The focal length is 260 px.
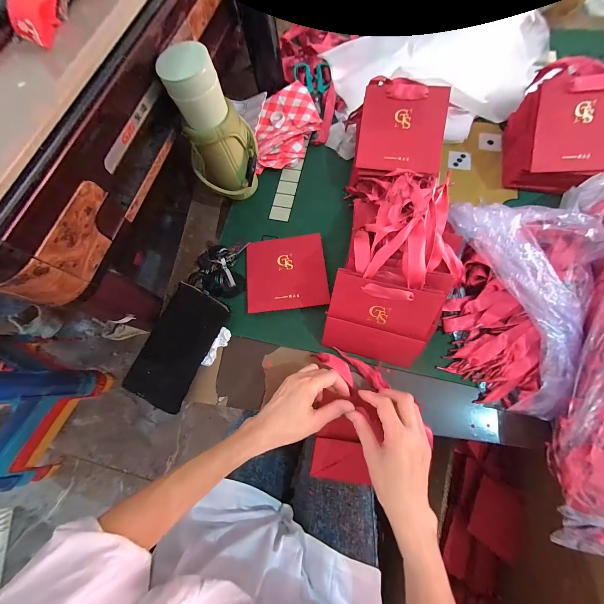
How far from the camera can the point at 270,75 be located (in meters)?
0.54

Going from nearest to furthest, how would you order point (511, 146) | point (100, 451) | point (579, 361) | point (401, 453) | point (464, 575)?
point (401, 453)
point (579, 361)
point (511, 146)
point (464, 575)
point (100, 451)

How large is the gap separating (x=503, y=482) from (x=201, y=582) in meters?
0.72

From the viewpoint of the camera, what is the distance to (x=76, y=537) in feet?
0.84

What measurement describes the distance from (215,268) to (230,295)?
6.0cm

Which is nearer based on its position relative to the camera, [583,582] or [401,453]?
[401,453]

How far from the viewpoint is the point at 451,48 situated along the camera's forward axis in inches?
18.84

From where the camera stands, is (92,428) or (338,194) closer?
(338,194)

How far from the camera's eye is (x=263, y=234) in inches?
19.54

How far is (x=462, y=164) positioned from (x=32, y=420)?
1.24 m

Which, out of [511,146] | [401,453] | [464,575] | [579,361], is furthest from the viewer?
[464,575]

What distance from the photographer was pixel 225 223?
50.3 cm

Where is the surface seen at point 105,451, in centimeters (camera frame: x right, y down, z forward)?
(-65.5, 49.7, 85.1)

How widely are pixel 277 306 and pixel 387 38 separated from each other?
65.7 cm

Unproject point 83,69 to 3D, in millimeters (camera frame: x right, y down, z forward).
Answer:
(-224, -238, 261)

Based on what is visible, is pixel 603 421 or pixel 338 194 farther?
pixel 338 194

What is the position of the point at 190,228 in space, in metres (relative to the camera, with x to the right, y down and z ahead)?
(-0.217, -0.144, 0.498)

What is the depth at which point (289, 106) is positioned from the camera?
53.1 centimetres

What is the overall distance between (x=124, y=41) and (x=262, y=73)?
33.4cm

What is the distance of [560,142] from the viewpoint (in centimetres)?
42.0

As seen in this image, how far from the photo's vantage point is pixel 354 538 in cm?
36.5

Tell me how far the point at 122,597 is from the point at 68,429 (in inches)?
33.59

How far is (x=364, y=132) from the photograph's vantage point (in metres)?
0.45
